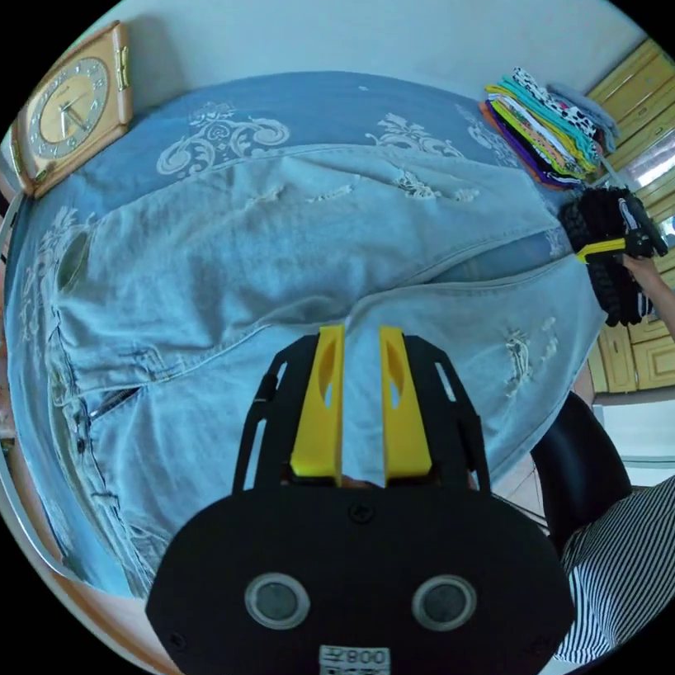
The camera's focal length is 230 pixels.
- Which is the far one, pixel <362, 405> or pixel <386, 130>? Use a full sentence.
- Comparing pixel <386, 130> and pixel <362, 405>, the more distant object is pixel <386, 130>.
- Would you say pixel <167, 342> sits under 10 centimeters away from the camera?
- No.
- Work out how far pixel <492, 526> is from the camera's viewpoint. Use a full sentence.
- From the lens, pixel <492, 526> is about 3.8 centimeters away.
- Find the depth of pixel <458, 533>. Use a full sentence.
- Pixel <458, 533> appears at a camera distance of 3.8 centimeters.
